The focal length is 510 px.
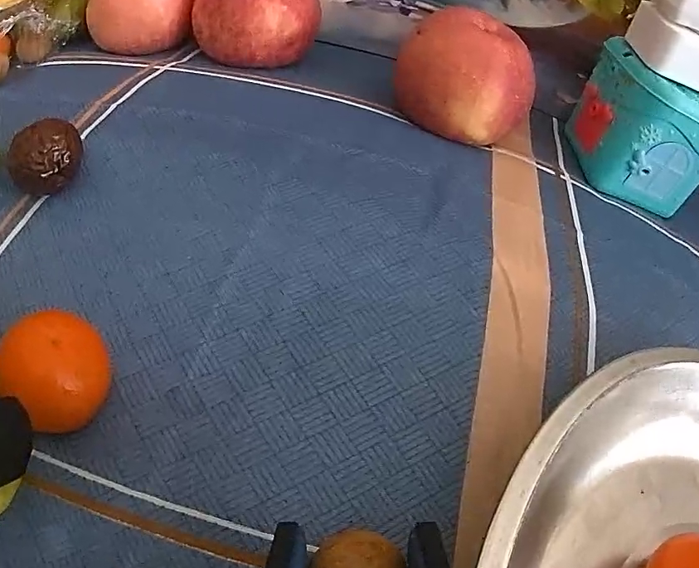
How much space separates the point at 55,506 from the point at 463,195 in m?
0.201

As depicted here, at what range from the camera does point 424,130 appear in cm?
26.2

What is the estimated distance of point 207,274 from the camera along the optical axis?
17.5 cm

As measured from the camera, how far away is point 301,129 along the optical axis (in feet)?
0.791

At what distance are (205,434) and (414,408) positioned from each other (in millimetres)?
65

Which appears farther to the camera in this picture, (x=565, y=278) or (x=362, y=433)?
(x=565, y=278)

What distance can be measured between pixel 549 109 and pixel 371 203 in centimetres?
19.5

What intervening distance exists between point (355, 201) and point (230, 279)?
0.065 m

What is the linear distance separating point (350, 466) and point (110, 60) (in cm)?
28.1

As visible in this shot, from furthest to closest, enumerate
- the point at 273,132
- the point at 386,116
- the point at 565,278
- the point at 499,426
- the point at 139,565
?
the point at 386,116 > the point at 273,132 > the point at 565,278 > the point at 499,426 > the point at 139,565

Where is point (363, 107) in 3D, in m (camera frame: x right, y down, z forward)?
(0.007, -0.097, 0.267)

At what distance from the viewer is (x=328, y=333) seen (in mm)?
167

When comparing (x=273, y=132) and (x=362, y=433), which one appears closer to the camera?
(x=362, y=433)

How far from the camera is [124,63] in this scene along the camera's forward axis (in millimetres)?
270

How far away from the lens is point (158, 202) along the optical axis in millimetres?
195

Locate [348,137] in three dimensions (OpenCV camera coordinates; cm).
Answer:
(0.0, -7.3, 24.3)

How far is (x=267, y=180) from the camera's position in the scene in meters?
0.212

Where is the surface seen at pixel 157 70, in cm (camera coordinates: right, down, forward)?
(-10.8, -13.0, 26.5)

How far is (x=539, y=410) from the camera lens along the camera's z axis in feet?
0.531

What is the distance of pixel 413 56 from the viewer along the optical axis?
0.243 meters

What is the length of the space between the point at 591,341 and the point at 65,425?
18.5cm

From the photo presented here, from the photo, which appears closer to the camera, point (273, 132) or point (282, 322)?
point (282, 322)

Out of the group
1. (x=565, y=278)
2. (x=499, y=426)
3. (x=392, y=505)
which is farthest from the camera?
(x=565, y=278)
